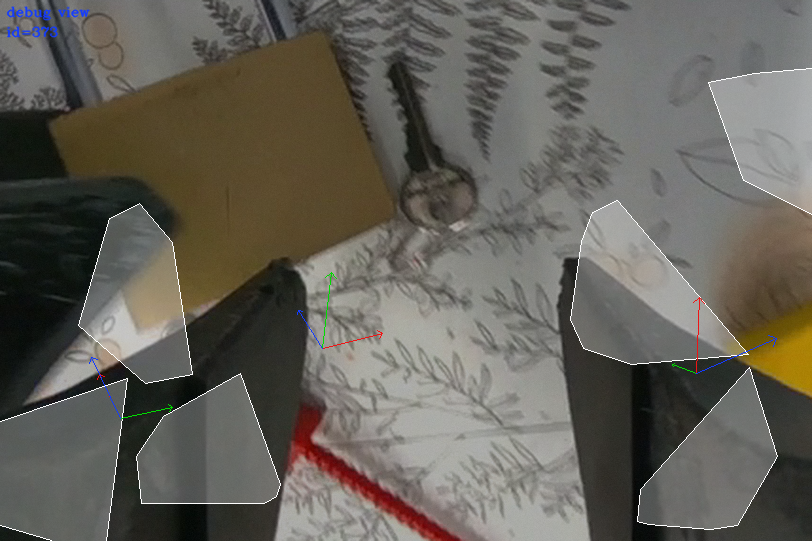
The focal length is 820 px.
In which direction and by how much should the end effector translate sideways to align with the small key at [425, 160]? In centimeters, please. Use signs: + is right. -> -0.2
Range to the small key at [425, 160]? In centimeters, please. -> 20.4
